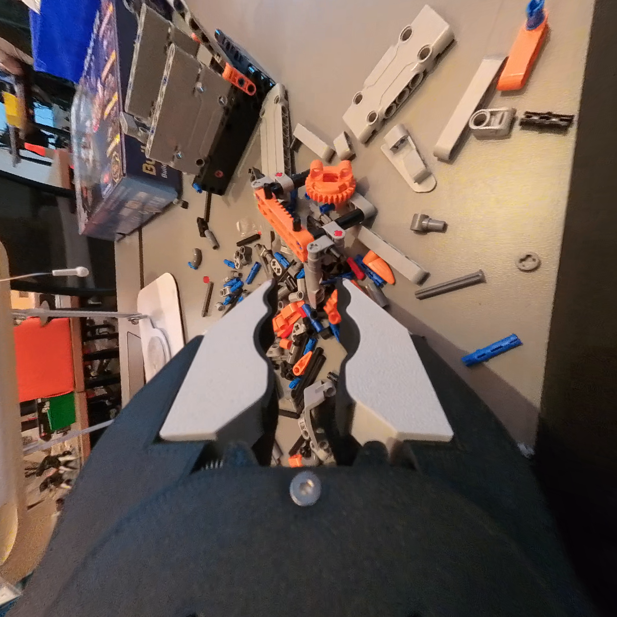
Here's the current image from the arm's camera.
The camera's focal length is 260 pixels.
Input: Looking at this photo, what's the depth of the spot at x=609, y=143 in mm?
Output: 83
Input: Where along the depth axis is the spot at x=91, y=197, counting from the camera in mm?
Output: 382
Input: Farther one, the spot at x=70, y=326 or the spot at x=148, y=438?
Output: spot at x=70, y=326
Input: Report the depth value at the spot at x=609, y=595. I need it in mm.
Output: 85
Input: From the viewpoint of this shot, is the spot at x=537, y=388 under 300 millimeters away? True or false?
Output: True
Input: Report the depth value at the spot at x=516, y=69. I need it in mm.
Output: 101
